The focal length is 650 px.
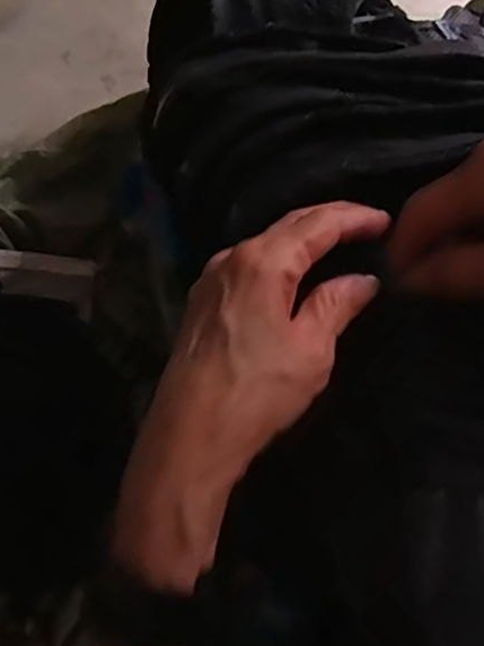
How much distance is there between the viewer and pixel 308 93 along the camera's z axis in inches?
14.33

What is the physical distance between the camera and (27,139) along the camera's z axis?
849mm

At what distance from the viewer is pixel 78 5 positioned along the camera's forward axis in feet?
2.963

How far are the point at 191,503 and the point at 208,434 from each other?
0.076ft

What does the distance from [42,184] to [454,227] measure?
1.842 ft

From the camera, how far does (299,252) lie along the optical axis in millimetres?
263

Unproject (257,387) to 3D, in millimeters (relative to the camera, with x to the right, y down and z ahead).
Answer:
(6, 23, 243)

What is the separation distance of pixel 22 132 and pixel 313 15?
50.7cm

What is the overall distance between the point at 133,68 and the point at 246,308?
737 mm

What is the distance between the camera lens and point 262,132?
13.80 inches

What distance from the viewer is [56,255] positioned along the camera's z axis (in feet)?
2.369

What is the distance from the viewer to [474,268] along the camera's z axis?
27.8cm

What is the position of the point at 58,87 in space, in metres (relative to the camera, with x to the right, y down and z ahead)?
(-0.258, -0.329, 0.871)

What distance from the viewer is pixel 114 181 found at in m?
0.755

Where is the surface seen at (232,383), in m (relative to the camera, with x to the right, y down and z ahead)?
(-0.003, 0.021, 0.240)

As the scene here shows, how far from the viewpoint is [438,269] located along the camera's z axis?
0.951 ft

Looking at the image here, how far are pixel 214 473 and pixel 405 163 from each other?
6.65 inches
